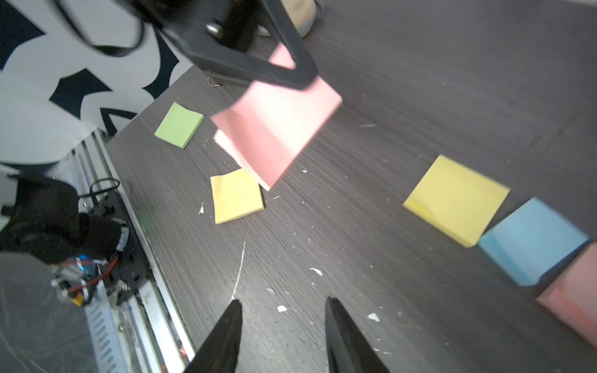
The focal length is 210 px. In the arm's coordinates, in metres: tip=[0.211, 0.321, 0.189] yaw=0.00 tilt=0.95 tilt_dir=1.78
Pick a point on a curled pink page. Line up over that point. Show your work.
Curled pink page: at (274, 121)
Spot straight below the gripper: (330, 302)
Gap right in the image ≈ -0.009 m
Gap up in the image ≈ 0.101 m
Image right, in the arm's axes = (cos(yaw), sin(yaw)) = (cos(0.00), sin(0.00)) = (1.000, 0.000)
Image up, in the arm's axes = (-sin(yaw), cos(yaw)) = (0.000, 1.000)
Move = gap right × image right + gap up × image up = -0.009 × (1.000, 0.000) + 0.101 × (0.000, 1.000) = (-0.009, 0.101) m
Target = tip + move = (0.211, 0.321) + (-0.009, 0.101) = (0.202, 0.422) m
Length of the move = √((-0.009)² + 0.101²) = 0.101 m
Lined up to begin with (within 0.02 m)? 0.101 ≥ 0.02, so no
